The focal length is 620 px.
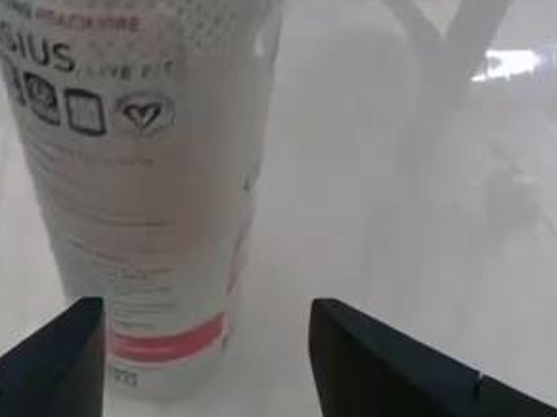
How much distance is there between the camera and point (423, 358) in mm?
85

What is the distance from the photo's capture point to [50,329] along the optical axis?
8.6cm

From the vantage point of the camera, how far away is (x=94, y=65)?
97mm

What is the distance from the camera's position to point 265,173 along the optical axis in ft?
0.94

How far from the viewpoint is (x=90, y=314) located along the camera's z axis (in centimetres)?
9.4

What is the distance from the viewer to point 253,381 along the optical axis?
0.22 metres

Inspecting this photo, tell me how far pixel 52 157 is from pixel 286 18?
0.27m

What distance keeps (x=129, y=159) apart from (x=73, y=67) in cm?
2.2

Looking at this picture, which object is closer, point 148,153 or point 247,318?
point 148,153

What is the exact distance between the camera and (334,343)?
98 millimetres

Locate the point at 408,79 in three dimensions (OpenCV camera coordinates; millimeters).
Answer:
(64, -66, 340)

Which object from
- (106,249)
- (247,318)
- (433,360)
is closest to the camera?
(433,360)

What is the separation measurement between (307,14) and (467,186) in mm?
142

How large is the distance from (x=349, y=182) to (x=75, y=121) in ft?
0.64

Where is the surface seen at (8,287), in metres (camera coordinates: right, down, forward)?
(-0.105, 0.031, 0.227)

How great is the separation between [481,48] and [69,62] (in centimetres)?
30.8

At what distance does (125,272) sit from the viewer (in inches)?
5.58

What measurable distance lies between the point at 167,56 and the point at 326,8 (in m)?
0.29

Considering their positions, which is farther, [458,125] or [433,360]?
[458,125]

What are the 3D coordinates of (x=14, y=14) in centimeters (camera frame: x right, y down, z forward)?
(-4.1, -3.1, 9.2)

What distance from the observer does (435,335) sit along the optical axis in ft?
0.80

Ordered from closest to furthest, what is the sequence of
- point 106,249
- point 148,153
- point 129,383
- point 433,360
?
point 433,360
point 148,153
point 106,249
point 129,383

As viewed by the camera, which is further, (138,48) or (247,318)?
(247,318)
